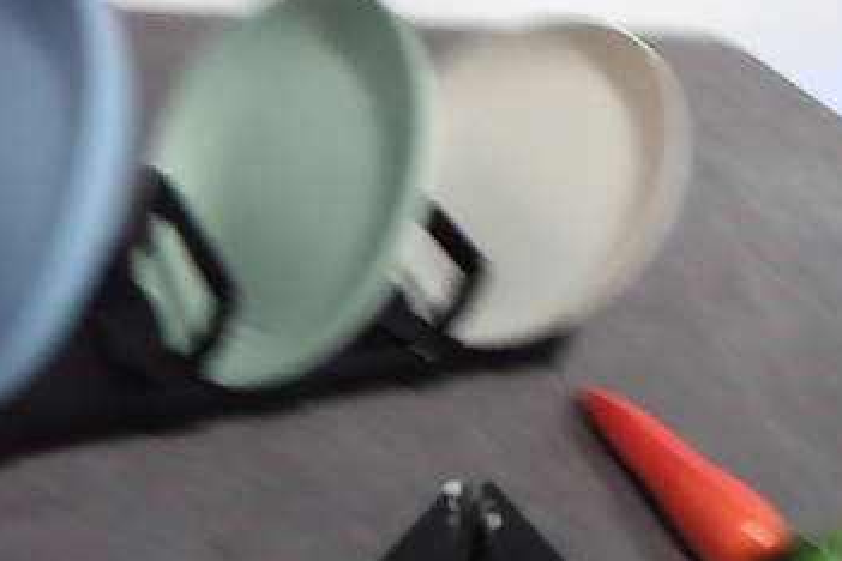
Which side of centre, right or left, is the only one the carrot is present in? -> right
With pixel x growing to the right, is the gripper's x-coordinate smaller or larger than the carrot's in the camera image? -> smaller
